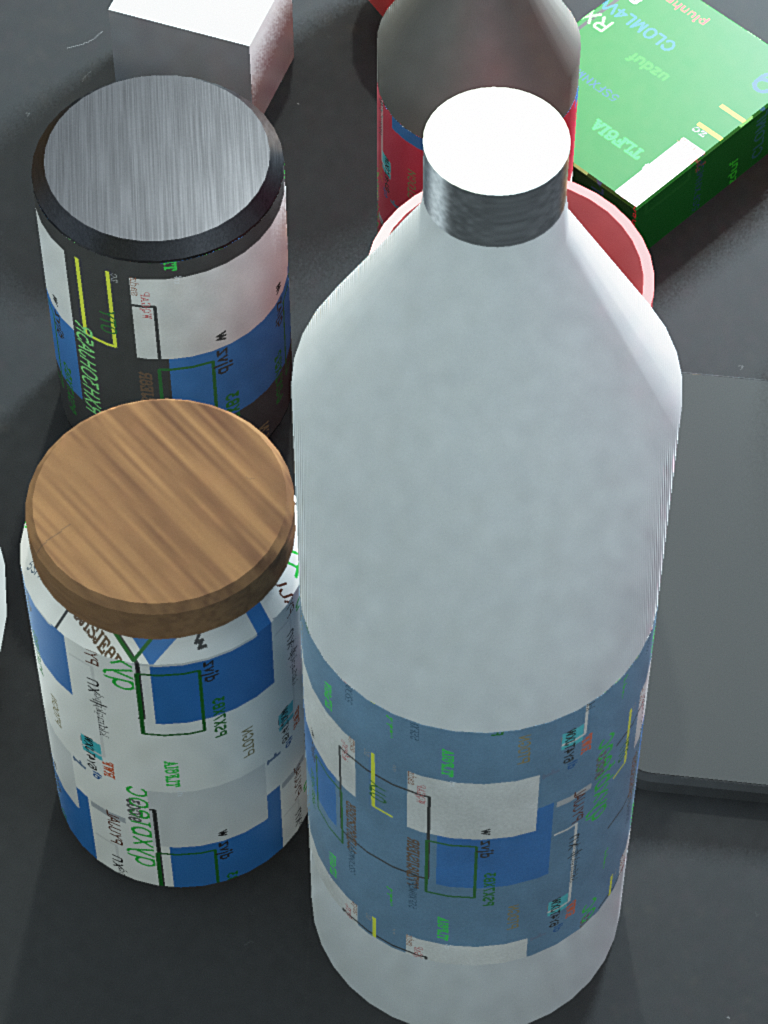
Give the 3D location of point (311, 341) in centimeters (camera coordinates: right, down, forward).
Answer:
(-1.6, -3.8, 69.3)

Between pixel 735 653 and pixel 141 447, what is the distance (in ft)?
0.703

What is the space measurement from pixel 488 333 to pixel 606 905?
0.243 metres

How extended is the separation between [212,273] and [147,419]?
0.099 meters

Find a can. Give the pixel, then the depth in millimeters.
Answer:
(166,249), 885 millimeters

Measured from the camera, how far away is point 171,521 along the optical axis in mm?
788

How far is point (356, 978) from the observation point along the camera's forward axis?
2.814ft

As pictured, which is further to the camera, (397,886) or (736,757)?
(736,757)

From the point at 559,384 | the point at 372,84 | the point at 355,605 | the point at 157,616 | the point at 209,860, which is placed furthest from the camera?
the point at 372,84

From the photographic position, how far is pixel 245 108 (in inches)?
36.03

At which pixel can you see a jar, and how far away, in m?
(169,639), 0.785 m

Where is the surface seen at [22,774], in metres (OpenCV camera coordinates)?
(-0.106, 0.077, 0.907)

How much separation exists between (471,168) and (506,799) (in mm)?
191

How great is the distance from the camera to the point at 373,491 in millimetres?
673

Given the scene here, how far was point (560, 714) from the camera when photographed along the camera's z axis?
0.733 meters

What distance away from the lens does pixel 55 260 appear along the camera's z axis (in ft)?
2.979

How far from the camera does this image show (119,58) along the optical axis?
3.457 feet

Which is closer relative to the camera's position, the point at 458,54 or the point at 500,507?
the point at 500,507

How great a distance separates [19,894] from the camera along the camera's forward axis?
88.3 centimetres
